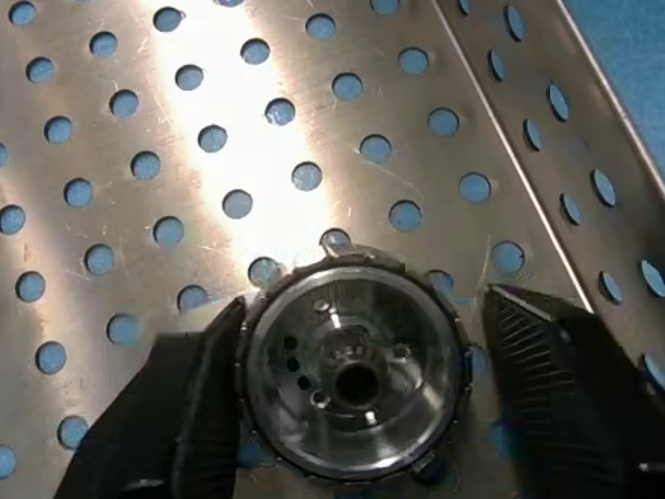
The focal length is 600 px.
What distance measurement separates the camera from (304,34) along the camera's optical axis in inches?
4.94

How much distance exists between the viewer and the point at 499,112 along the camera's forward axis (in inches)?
4.79

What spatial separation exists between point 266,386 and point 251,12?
0.259 ft

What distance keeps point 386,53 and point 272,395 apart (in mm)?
73

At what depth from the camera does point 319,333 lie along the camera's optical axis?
9.8 cm

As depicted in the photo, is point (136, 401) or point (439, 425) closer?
point (136, 401)

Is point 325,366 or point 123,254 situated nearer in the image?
point 325,366

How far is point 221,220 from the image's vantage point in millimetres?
120

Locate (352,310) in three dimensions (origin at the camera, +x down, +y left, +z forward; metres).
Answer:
(0.010, -0.003, 0.099)

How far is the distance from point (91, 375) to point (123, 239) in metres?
0.027

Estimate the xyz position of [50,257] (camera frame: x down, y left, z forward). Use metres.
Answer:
(0.002, 0.057, 0.120)

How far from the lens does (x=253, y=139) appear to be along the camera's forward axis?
122 mm

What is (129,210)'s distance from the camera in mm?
121

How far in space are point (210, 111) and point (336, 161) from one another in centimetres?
2.9

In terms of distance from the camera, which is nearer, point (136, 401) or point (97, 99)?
point (136, 401)

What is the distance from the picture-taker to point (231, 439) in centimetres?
9.9

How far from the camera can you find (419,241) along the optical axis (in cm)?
11.7

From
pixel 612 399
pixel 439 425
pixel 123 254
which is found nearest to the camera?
pixel 612 399

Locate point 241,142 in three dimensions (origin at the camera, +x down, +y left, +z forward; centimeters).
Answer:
(-2.2, 1.9, 12.2)

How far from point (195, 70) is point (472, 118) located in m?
0.059

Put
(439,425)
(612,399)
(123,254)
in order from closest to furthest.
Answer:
(612,399)
(439,425)
(123,254)

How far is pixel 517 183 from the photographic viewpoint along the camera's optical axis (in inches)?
4.68

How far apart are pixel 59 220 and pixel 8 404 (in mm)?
38
